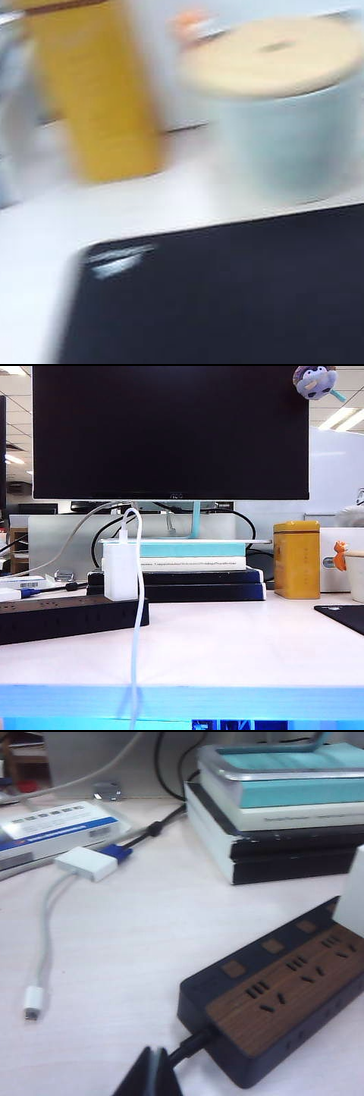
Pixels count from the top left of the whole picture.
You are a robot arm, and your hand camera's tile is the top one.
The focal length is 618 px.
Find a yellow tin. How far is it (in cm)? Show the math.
Position in the image: (83, 56)
Edge pixels: (39, 76), (138, 49)
Size in the image = sqrt((138 - 39)**2 + (76 - 49)**2) = 103 px
True size ~ 5.8 cm
Depth = focal length * true size / size in the image = 618 * 5.8 / 103 = 34.8 cm
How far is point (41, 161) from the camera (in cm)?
44.0
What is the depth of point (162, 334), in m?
0.282
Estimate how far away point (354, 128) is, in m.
0.332
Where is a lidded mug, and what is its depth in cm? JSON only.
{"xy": [288, 105], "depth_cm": 30.1}
